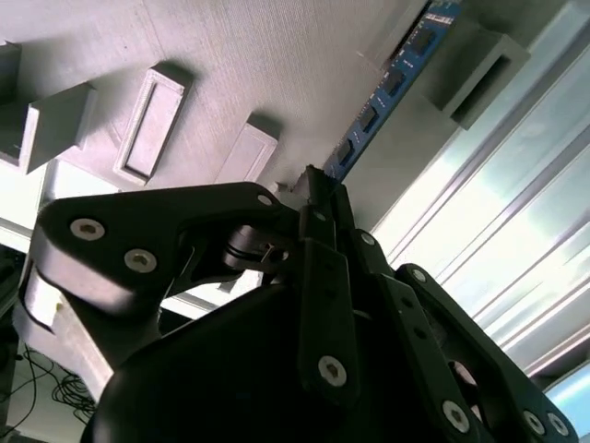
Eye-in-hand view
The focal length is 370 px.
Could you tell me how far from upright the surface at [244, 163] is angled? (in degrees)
about 79 deg
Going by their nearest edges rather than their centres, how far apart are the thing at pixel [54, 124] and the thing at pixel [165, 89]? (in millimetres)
about 20 millimetres
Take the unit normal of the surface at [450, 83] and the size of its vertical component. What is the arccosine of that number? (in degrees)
about 86 deg
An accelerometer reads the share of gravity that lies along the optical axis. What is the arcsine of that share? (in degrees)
about 58 deg
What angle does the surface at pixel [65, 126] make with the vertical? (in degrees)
about 2 deg
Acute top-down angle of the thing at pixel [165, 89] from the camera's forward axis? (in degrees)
about 31 deg
